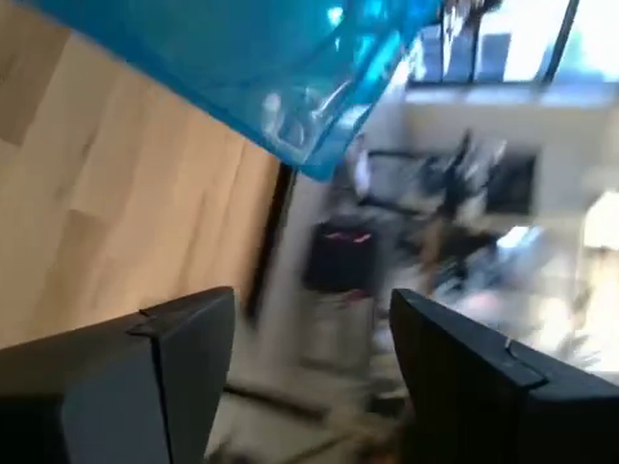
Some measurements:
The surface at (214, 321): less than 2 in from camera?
no
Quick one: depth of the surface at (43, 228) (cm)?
Depth: 24.5 cm.
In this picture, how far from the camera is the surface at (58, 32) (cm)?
The depth is 24.1 cm.
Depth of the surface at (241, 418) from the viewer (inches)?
18.9 in or so.
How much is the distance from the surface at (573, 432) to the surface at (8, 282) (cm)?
Approximately 27.1 cm.
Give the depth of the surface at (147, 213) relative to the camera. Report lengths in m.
Around 0.332 m.
